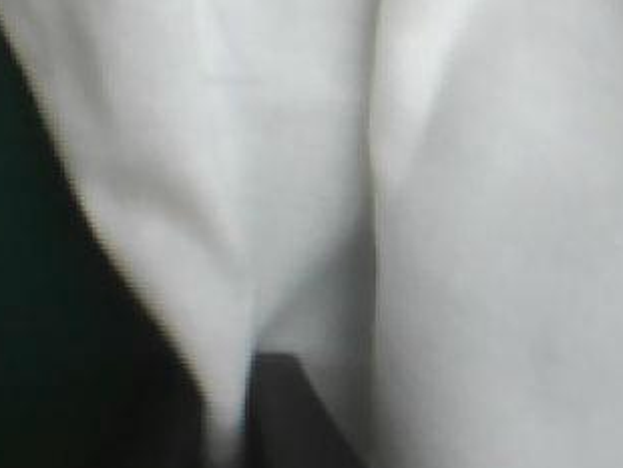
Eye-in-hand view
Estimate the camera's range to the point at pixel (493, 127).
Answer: approx. 11.2 cm
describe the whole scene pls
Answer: Light grey-white cloth fills most of the view, with soft creases and a long vertical fold right of center. The left side is very dark with a slight green tint, and a dark, blunt-ended shape pokes up at the bottom against the cloth. The image is out of focus, so it's hard to say what the cloth item is.
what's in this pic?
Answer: A blurry close-up of pale grey-white fabric hanging in folds, with dark areas at the left and bottom.
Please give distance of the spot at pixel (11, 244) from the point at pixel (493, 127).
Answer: approx. 5.4 cm
